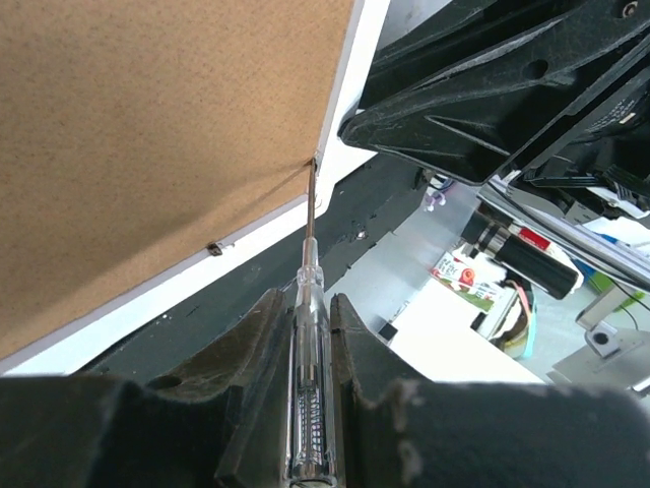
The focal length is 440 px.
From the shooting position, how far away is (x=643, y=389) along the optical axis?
0.612m

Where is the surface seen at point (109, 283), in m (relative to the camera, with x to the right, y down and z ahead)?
(-0.069, 0.013, 0.140)

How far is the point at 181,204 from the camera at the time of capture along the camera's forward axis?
0.146 m

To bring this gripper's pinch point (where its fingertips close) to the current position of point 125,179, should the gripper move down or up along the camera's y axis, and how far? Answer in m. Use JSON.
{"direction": "up", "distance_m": 0.037}

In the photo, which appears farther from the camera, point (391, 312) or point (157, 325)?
point (391, 312)

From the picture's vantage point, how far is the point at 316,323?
12.8cm

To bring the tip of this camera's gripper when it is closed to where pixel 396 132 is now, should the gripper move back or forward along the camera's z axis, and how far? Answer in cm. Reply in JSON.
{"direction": "forward", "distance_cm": 4.3}

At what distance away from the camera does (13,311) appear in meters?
0.117

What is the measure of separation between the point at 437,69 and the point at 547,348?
2990mm

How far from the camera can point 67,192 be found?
109 mm

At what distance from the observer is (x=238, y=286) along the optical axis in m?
0.257

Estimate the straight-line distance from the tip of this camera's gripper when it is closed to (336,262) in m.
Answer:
0.223

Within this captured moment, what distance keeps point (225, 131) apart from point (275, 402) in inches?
3.46

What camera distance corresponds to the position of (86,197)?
0.115 m

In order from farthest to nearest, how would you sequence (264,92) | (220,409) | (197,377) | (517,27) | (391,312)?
(391,312), (517,27), (264,92), (197,377), (220,409)

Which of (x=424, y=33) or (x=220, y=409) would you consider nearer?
(x=220, y=409)

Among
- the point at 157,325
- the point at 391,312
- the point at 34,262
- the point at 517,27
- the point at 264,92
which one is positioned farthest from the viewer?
the point at 391,312

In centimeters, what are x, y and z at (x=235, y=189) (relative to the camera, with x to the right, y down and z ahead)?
(-3.4, -2.0, 16.4)

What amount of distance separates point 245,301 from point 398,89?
158 millimetres

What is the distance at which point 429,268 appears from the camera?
853 mm

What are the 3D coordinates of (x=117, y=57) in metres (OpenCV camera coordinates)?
(-0.047, -0.042, 0.100)

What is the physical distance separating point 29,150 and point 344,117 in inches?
4.77

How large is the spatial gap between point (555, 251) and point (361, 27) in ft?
3.006

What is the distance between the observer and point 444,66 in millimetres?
180

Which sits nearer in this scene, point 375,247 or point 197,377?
point 197,377

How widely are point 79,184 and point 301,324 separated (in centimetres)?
7.0

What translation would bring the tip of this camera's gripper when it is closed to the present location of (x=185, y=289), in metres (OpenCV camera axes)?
(-0.049, -0.001, 0.021)
